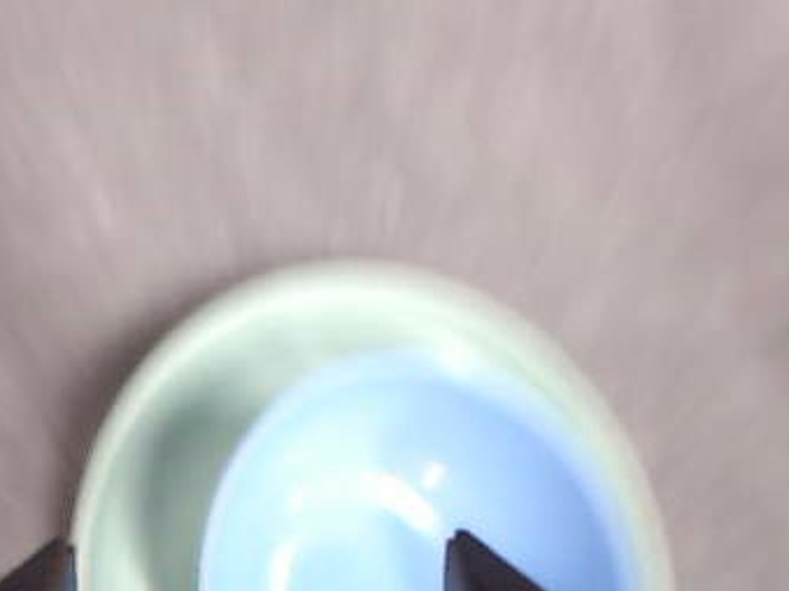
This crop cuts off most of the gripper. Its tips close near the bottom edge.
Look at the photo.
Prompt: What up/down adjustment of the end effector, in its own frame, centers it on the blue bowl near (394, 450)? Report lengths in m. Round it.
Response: 0.11 down

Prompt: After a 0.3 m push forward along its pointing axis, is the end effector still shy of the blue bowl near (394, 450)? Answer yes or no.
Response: no

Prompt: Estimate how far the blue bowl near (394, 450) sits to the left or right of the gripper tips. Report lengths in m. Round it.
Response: 0.05 right

